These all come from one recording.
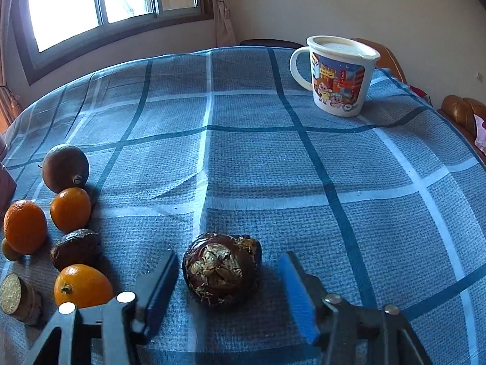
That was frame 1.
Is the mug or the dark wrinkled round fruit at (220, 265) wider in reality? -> mug
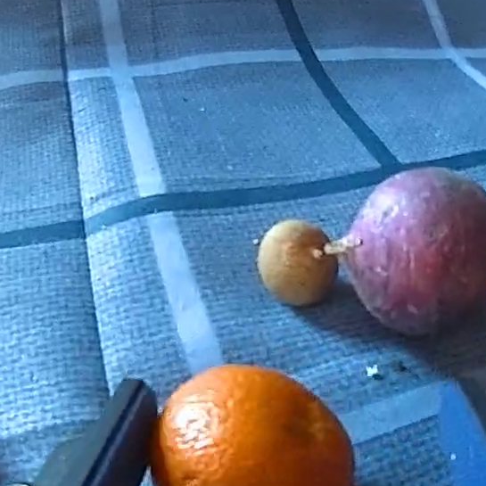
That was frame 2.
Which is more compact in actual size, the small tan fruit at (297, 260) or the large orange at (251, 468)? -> small tan fruit
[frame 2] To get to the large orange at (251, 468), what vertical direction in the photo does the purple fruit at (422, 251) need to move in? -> down
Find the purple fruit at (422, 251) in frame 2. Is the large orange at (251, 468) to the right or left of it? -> left
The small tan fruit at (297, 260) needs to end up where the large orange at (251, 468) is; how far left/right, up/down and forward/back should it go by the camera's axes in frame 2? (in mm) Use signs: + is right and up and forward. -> (-8, -36, -72)
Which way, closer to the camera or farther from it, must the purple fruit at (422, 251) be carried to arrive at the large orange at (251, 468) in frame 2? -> closer
